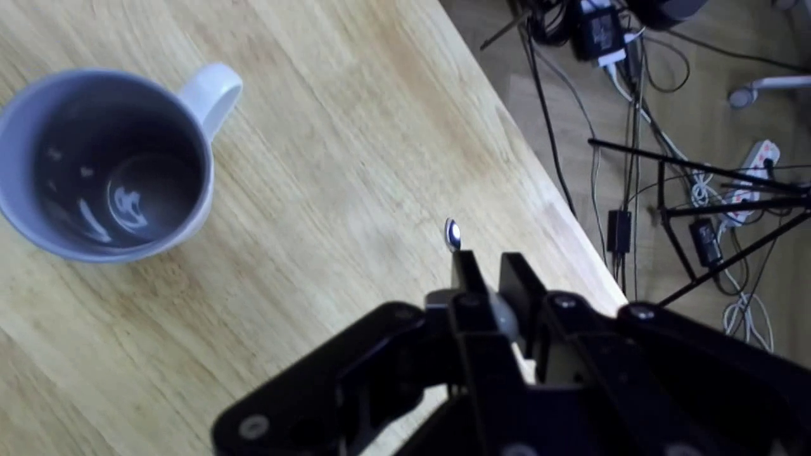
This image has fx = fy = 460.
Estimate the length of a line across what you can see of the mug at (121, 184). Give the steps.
True size ≈ 8.3 cm
Opposite edges: (117, 71), (124, 261)
Apparent size = sqrt((124 - 117)^2 + (261 - 71)^2) = 190 px
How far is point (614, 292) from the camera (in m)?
0.449
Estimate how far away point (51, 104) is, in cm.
20.0
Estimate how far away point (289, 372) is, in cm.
9.9
